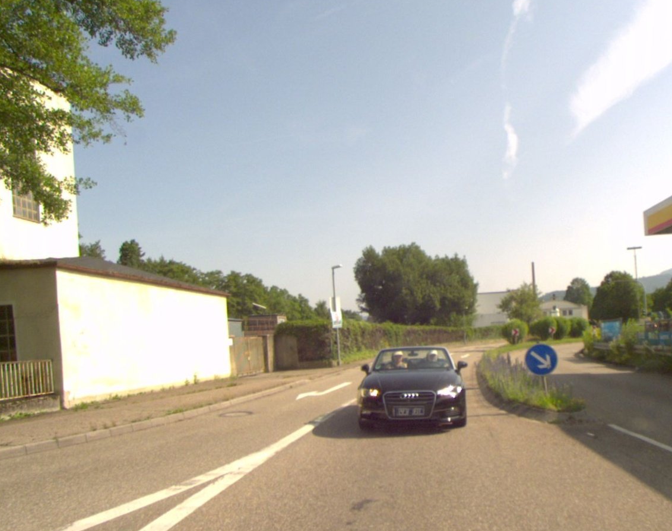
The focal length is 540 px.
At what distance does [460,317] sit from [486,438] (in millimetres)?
70300

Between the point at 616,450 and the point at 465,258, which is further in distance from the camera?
the point at 465,258

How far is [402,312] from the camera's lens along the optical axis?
2562 inches

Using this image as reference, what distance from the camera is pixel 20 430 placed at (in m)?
10.6

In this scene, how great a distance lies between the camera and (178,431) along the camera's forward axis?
10.4 meters

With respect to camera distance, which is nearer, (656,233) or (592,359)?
(656,233)

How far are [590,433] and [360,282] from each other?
64589 mm

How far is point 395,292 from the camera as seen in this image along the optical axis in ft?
218

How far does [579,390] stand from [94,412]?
12.1 meters

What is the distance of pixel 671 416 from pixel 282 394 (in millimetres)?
10776

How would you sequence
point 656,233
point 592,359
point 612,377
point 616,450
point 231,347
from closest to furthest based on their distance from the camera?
point 616,450 < point 612,377 < point 656,233 < point 231,347 < point 592,359

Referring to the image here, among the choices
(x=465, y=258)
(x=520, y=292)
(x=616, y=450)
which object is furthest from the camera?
(x=465, y=258)

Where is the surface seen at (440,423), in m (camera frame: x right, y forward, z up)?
(1.89, 9.18, -2.81)

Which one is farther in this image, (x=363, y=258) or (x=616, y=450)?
(x=363, y=258)

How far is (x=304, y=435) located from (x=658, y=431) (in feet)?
19.1

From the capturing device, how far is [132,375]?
15659 mm

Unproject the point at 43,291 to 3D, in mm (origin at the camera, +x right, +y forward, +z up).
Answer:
(-6543, 13236, -684)

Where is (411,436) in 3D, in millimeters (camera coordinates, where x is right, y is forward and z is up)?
(1244, 8348, -2756)

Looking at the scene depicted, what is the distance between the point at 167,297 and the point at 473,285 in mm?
56586

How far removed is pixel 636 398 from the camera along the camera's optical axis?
36.6 ft

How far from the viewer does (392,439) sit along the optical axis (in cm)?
825

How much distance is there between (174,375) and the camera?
17.9 metres

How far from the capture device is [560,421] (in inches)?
334
